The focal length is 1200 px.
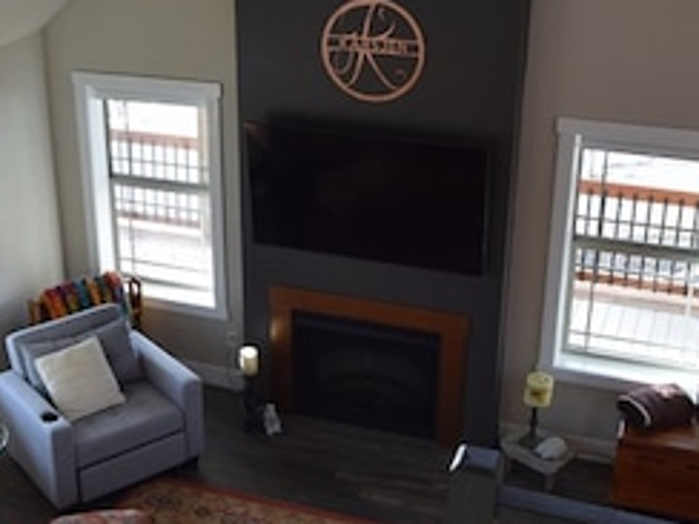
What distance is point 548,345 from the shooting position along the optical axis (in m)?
6.53

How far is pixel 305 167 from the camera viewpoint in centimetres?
631

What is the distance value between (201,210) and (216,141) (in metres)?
0.55

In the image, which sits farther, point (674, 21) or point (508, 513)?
point (674, 21)

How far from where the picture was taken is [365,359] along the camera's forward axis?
6780 mm

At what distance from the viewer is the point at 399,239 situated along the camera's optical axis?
6.31 m

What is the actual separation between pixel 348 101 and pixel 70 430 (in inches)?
86.4

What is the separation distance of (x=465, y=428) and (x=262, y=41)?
2.38 meters

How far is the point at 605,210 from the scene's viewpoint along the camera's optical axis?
6.24 m

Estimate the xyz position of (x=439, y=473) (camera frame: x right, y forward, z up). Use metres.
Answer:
(0.47, 6.56, -1.13)

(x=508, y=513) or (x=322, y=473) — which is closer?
(x=508, y=513)

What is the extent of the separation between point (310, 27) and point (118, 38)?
1.22m

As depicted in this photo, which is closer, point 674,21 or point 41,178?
point 674,21

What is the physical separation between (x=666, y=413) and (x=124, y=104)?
11.1ft

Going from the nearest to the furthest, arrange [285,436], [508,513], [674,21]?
[508,513] < [674,21] < [285,436]

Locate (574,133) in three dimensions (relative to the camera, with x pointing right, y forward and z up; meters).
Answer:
(1.10, 6.02, 0.64)

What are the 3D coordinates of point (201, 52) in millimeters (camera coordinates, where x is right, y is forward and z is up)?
(-805, 6456, 1137)

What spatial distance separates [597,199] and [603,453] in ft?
4.72

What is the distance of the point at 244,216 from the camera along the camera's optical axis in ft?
21.9

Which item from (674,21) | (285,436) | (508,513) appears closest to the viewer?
(508,513)

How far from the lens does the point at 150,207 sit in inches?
282

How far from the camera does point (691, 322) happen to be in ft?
21.0

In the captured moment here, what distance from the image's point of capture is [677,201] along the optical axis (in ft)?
20.1
